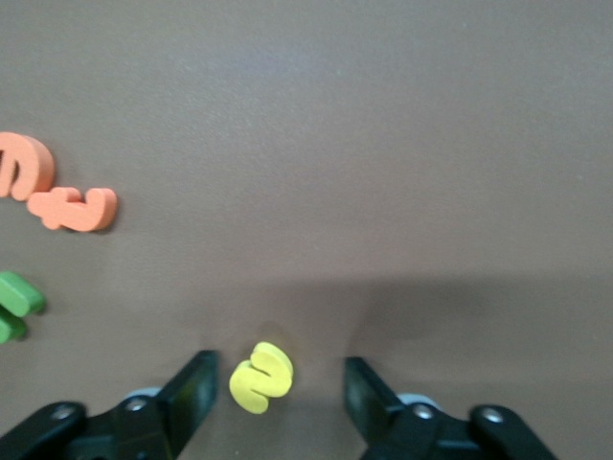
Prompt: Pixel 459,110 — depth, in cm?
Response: 13.6 cm

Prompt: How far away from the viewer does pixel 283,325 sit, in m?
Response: 0.147 m

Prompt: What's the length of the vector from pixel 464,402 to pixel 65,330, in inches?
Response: 6.5 in

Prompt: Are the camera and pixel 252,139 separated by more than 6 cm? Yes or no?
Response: Yes

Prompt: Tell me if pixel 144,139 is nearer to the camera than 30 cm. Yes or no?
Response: Yes

